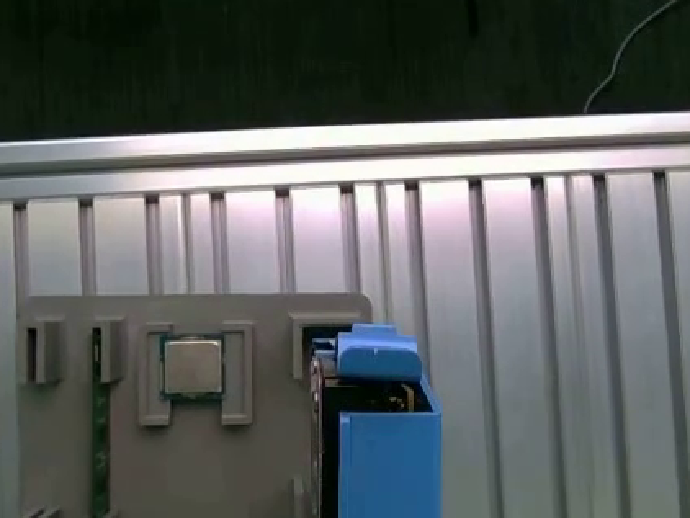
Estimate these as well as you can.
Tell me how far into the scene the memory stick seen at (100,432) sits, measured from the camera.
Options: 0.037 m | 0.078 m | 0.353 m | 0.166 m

0.353 m

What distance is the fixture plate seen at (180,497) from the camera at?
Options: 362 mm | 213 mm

362 mm

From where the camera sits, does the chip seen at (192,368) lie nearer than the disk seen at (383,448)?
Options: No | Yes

No

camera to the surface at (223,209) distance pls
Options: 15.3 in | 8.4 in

15.3 in

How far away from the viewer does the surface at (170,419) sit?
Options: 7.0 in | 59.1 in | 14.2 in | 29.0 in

14.2 in

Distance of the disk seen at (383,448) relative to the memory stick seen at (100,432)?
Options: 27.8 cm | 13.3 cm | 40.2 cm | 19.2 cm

27.8 cm

